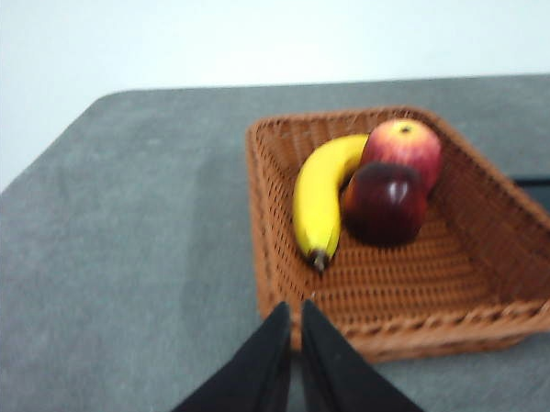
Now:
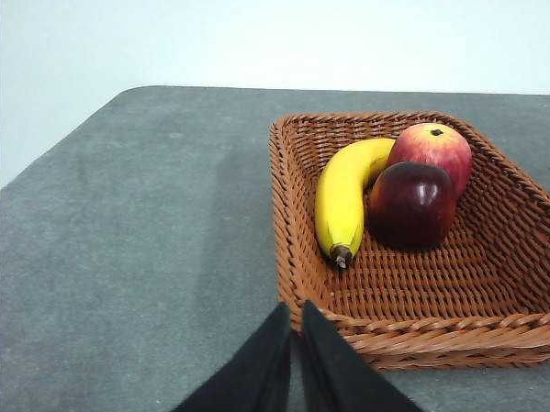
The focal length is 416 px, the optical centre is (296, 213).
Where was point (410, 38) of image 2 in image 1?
[382, 28]
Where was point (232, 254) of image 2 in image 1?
[216, 260]
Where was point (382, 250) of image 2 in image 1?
[360, 247]
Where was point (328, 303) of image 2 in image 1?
hidden
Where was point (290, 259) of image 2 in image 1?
[268, 267]
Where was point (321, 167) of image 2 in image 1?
[298, 168]
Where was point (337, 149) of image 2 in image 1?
[313, 148]
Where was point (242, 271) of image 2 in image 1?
[227, 276]
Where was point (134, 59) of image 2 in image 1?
[107, 65]
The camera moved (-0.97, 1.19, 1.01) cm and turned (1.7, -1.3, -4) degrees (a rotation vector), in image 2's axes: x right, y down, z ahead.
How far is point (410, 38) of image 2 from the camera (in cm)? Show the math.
In image 1: (382, 28)
Lens distortion: small
Without the rotation = (382, 28) rotated by (-1.7, 1.3, 4) degrees = (403, 48)
Parallax in y = 48 - 38 = 10 px
Pixels from centre = 48 - 213 = -165 px
Depth = (focal length · move down - pixels from centre · move ahead) / parallax = (416 · 1.19 - (-165) · 1.01) / 10 = (495.04 - (-166.65)) / 10 = 661.69 / 10 = 66.2 cm
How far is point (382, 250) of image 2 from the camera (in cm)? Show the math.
In image 1: (360, 247)
Lens distortion: small
Without the rotation = (360, 247) rotated by (-1.7, 1.3, 4) degrees = (367, 264)
Parallax in x = 367 - 382 = -15 px
Pixels from centre = 367 - 296 = 71 px
Depth = (focal length · move right - pixels from centre · move ahead) / parallax = (416 · (-0.97) - 71 · 1.01) / (-15) = (-403.52 - 71.71) / (-15) = -475.23 / (-15) = 31.7 cm
